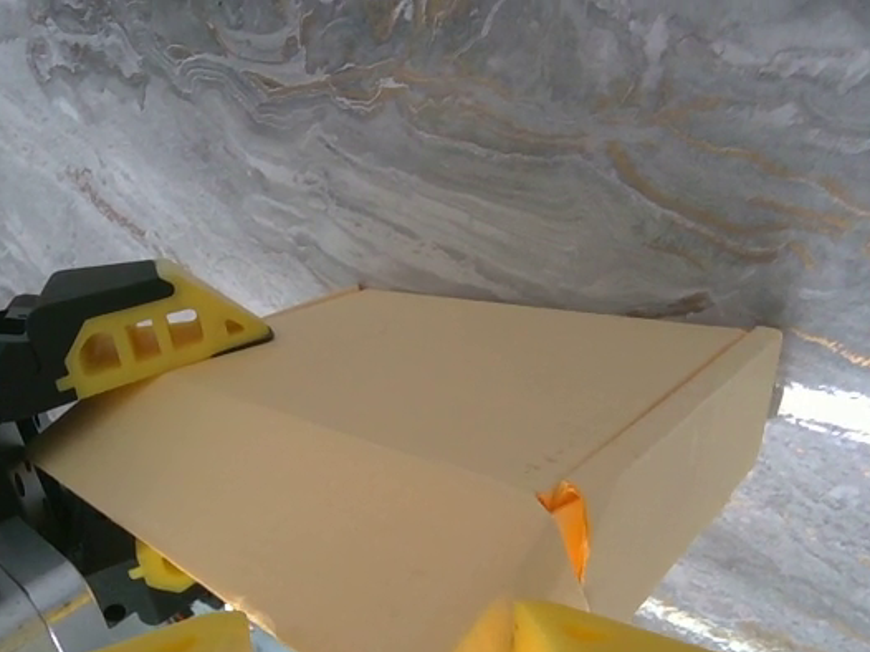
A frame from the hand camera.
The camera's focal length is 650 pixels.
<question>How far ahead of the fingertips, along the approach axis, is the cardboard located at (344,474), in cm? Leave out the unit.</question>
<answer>3.4</answer>
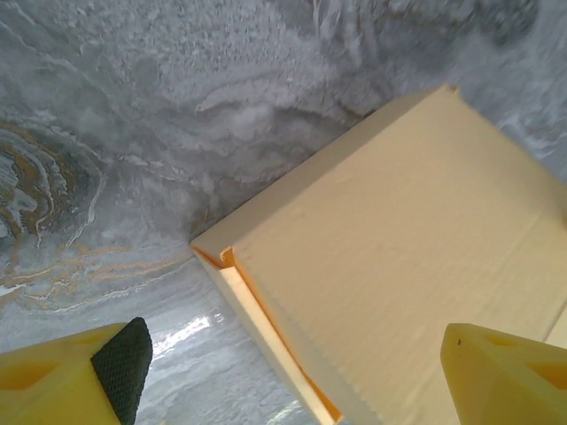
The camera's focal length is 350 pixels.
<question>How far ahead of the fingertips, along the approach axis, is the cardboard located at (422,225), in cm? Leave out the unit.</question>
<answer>6.2</answer>
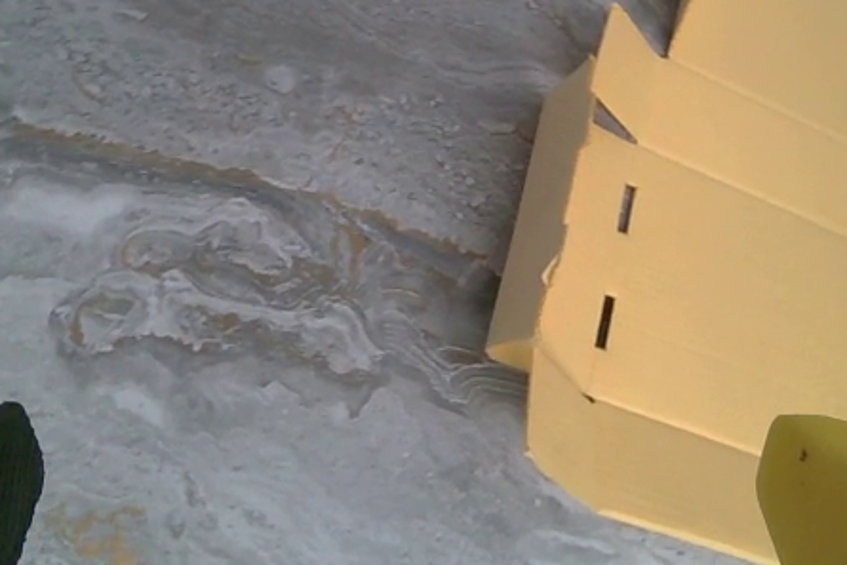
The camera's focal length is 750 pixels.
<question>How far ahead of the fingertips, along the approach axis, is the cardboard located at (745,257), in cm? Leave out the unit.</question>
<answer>19.0</answer>
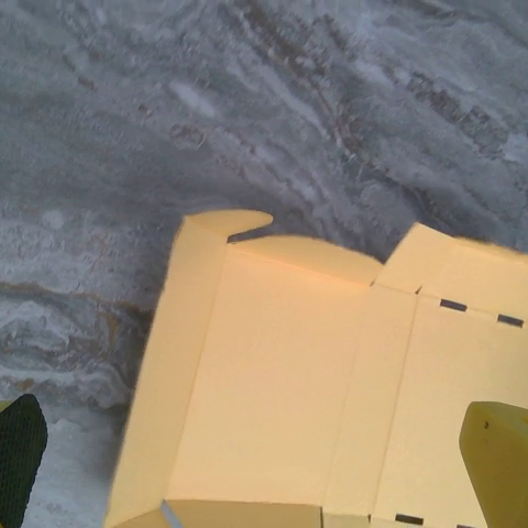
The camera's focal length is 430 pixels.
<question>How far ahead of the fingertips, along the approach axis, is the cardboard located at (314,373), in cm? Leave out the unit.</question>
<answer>13.9</answer>
